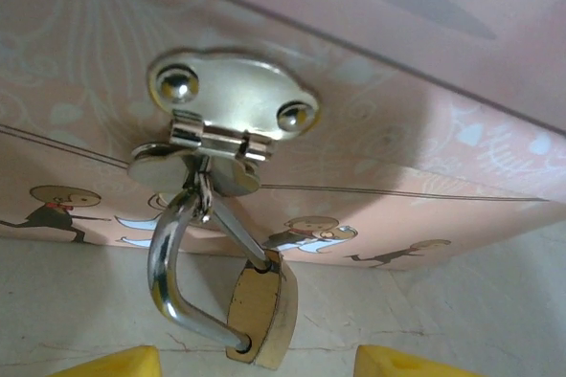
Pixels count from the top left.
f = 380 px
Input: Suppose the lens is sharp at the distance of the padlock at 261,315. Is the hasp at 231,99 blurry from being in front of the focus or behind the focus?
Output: In front of the focus.
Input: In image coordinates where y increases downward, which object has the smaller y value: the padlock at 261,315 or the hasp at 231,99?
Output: The hasp.
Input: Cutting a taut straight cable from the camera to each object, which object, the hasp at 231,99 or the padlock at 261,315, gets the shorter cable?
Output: The hasp.
